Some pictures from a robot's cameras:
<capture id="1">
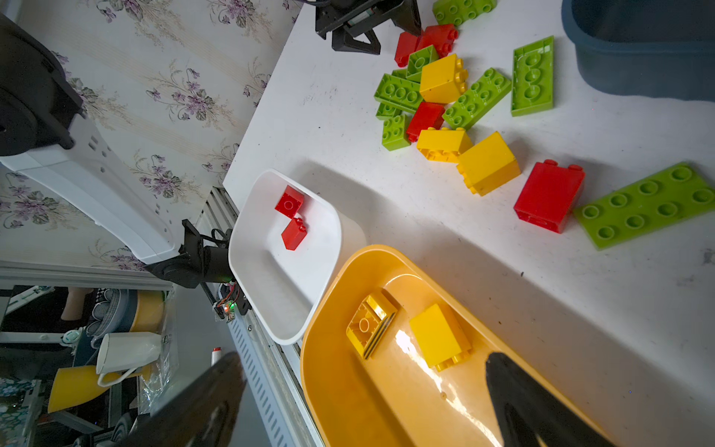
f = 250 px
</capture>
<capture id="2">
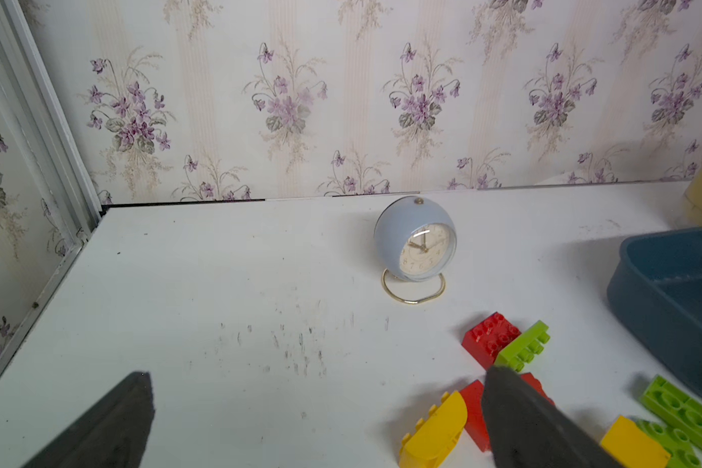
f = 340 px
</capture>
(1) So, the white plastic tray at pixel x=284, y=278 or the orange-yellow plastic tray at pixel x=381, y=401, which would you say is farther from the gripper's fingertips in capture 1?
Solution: white plastic tray
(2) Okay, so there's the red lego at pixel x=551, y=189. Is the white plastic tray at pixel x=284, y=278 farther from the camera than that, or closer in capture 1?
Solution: farther
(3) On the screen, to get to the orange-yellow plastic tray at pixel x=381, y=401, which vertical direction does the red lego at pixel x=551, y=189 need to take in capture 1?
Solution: down
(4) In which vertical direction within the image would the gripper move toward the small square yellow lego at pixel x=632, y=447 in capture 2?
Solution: down
